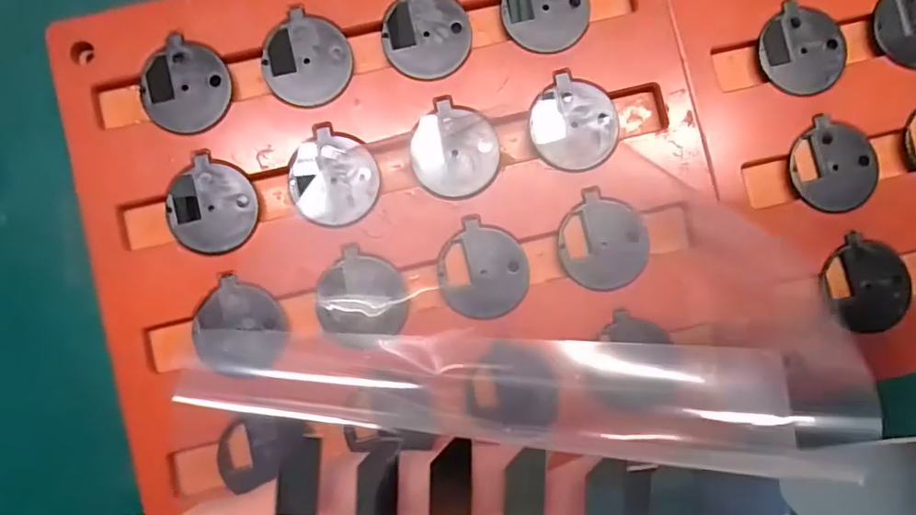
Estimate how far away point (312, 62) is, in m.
0.18
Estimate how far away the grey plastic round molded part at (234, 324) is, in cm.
17.4
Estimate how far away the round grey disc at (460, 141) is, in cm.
17.8
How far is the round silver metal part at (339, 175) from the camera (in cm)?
17.7
